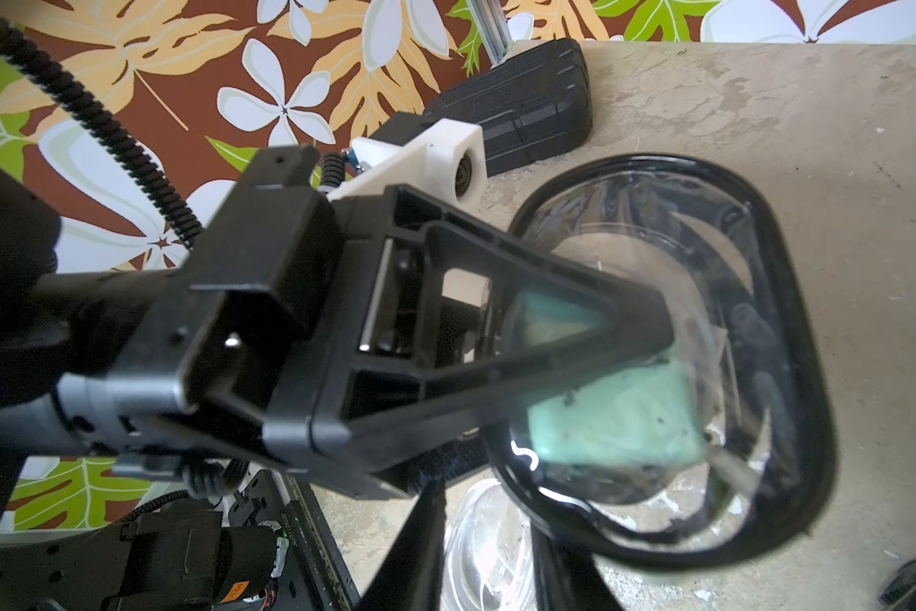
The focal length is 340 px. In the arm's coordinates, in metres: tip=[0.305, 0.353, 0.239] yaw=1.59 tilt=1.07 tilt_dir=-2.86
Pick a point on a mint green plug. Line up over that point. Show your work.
Mint green plug: at (618, 418)
Spot straight below the gripper: (610, 518)
Error right in the image ≈ 0.038 m
Error up in the image ≈ 0.015 m
Image right, in the arm's axes = (cos(yaw), sin(yaw)) = (cos(1.59), sin(1.59)) = (-0.019, 1.000)
Image up, in the arm's axes = (-sin(yaw), cos(yaw)) = (-1.000, -0.019)
Move = error right × image right + error up × image up = 0.038 × (-0.019, 1.000) + 0.015 × (-1.000, -0.019) = (-0.016, 0.038) m
Target = tip + move = (0.305, 0.353) + (-0.016, 0.038) = (0.289, 0.391) m
Distance to move = √((-0.016)² + 0.038²) = 0.041 m
Lined up before the move (within 0.02 m)? 0.041 ≥ 0.02, so no
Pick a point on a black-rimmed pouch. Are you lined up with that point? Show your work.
Black-rimmed pouch: at (794, 328)
Spot straight below the gripper: (610, 518)
Error right in the image ≈ 0.078 m
Error up in the image ≈ 0.029 m
Image right, in the arm's axes = (cos(yaw), sin(yaw)) = (cos(1.59), sin(1.59)) = (-0.019, 1.000)
Image up, in the arm's axes = (-sin(yaw), cos(yaw)) = (-1.000, -0.019)
Move = error right × image right + error up × image up = 0.078 × (-0.019, 1.000) + 0.029 × (-1.000, -0.019) = (-0.030, 0.077) m
Target = tip + move = (0.305, 0.353) + (-0.030, 0.077) = (0.275, 0.430) m
Distance to move = √((-0.030)² + 0.077²) = 0.083 m
Lined up (within 0.02 m)? 0.083 ≥ 0.02, so no
